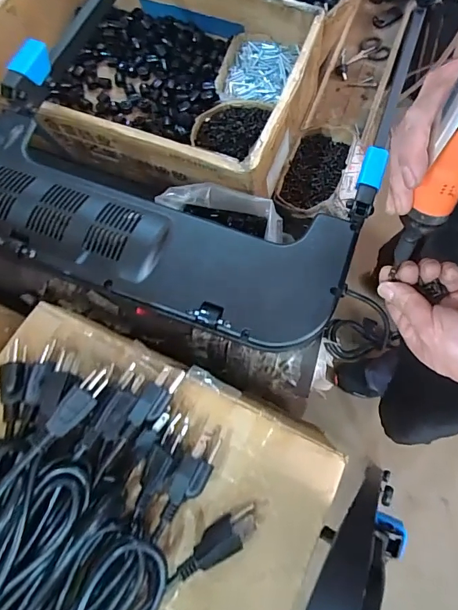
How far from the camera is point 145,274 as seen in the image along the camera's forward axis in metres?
0.482

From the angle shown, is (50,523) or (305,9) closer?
(50,523)

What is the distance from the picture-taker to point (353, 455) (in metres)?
1.315

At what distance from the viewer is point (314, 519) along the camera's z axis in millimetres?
388

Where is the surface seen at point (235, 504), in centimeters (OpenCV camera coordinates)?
(1.1, 16.6, 40.5)

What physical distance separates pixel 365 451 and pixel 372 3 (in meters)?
1.244

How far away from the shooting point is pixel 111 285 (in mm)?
482

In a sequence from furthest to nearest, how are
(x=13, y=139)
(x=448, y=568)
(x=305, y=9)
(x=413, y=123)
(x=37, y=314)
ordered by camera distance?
1. (x=448, y=568)
2. (x=305, y=9)
3. (x=13, y=139)
4. (x=37, y=314)
5. (x=413, y=123)

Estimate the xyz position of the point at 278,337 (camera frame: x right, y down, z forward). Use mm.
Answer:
(55, 30, 450)

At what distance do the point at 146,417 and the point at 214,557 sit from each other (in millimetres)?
120

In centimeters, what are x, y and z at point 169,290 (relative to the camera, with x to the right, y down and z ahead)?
(-6.1, -2.2, 47.6)

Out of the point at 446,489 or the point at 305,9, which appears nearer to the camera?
the point at 305,9

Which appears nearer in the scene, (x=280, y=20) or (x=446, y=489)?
(x=280, y=20)

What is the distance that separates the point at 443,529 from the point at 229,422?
1.092 metres

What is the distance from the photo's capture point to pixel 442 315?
0.354 metres

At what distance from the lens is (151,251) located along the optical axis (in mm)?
488

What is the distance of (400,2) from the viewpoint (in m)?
0.818

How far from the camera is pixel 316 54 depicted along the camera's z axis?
1.986 ft

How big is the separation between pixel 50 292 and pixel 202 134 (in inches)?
13.89

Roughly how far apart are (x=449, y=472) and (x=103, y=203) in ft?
4.044

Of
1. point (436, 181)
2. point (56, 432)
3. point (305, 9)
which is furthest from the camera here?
point (305, 9)

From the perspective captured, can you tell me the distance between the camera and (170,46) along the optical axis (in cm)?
76.5

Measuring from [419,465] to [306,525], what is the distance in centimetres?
102.0
